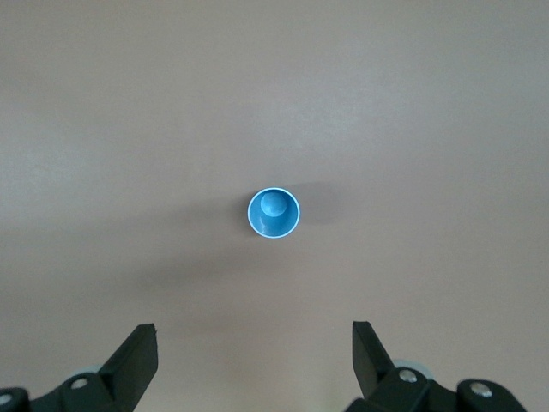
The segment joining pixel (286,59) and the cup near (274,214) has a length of 26.8 cm.
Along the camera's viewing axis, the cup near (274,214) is 60.5 cm out.
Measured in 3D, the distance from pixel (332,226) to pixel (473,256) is 27.2 cm.
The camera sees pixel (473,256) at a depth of 61.7 cm.
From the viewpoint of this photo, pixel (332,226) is 61.1 cm away.
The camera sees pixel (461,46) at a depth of 55.7 cm.
